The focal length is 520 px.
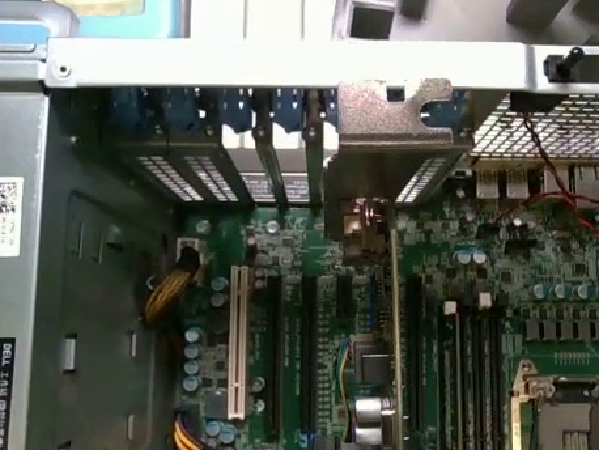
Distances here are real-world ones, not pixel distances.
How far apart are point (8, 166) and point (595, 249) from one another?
1.007 feet

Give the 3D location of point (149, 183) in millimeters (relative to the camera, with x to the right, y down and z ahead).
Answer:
(-74, -20, 262)

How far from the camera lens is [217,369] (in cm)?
29.7

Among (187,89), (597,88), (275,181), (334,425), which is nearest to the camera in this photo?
(597,88)

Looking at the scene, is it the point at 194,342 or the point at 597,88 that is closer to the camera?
the point at 597,88

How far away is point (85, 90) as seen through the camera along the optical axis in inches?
7.76

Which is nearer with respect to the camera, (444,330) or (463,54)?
(463,54)

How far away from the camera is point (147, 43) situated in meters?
0.172

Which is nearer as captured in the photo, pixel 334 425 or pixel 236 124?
pixel 236 124

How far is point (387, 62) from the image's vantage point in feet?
0.554

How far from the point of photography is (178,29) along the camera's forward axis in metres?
0.324

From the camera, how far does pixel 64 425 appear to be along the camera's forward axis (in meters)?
0.180

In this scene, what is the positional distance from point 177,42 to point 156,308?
0.121 meters

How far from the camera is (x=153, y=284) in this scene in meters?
0.263

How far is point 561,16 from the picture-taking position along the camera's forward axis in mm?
351

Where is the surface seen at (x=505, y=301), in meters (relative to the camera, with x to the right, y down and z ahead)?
(0.115, 0.043, 0.280)

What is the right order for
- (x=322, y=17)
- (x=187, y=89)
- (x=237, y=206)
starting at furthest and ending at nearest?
(x=322, y=17), (x=237, y=206), (x=187, y=89)

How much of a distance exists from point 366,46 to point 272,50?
0.031 metres

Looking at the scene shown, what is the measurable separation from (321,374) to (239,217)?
0.105 metres

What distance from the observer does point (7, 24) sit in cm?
20.4

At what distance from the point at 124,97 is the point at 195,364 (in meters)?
0.157

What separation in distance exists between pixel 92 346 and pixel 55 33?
0.401 ft

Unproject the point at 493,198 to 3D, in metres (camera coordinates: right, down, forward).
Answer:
(0.114, -0.016, 0.299)
